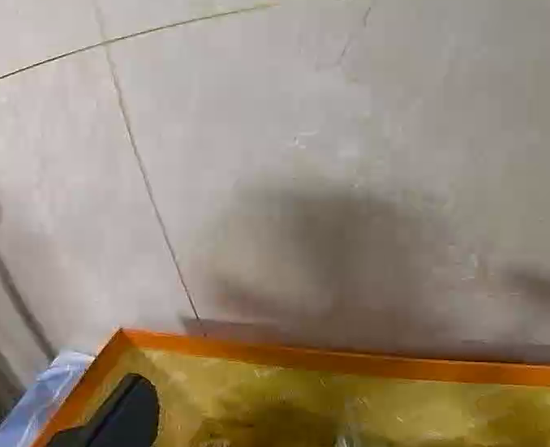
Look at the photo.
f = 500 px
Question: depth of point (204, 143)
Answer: approximately 356 millimetres

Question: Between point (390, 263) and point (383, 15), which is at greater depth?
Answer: point (390, 263)

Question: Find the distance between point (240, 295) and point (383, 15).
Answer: approximately 252 millimetres

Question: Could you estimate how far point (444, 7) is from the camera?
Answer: approximately 249 millimetres

